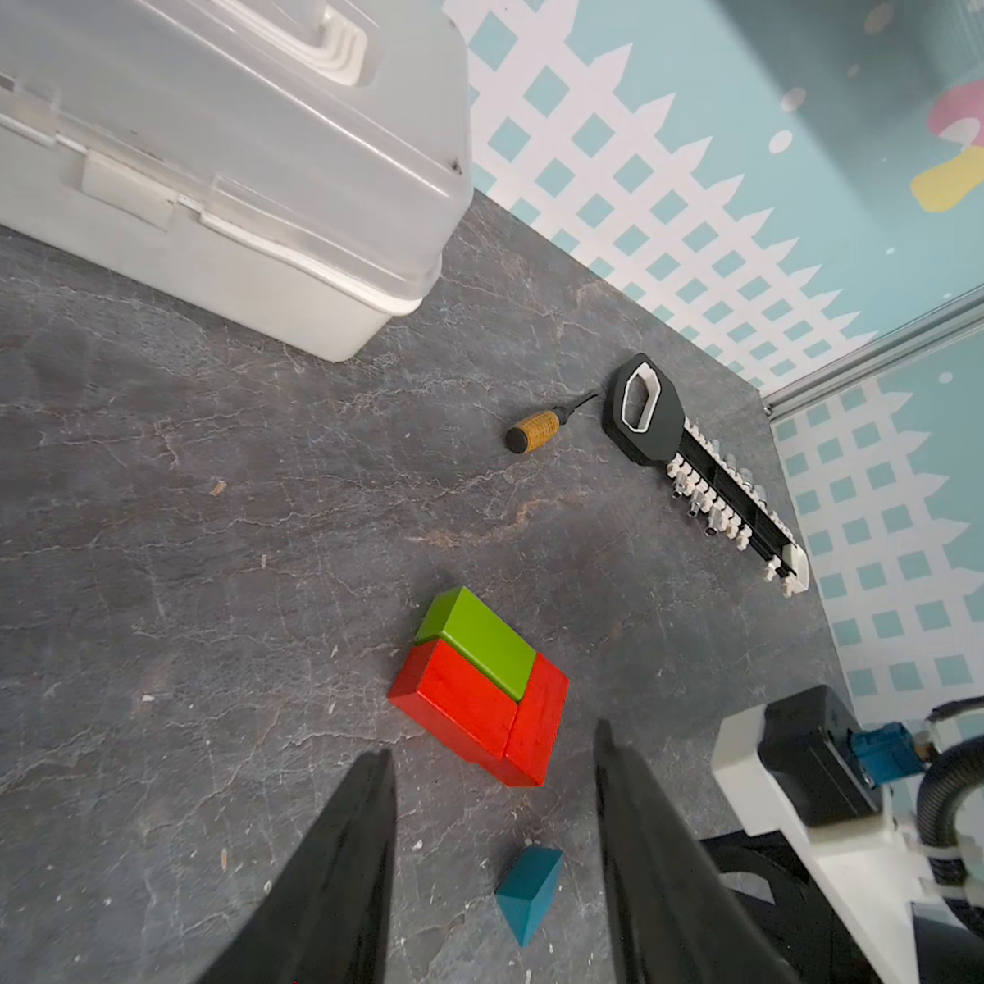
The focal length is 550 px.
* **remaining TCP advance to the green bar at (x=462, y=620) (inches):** 7
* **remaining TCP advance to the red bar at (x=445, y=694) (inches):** 5
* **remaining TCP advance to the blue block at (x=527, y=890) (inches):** 4
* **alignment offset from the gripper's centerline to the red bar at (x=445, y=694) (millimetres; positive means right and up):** -21, -122
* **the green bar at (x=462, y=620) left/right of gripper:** left
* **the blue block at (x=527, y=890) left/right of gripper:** right
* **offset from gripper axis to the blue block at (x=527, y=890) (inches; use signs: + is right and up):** 1, -8
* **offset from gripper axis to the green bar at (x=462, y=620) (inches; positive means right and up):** -1, -4
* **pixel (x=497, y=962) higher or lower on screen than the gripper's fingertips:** lower
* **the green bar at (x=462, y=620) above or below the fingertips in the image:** above
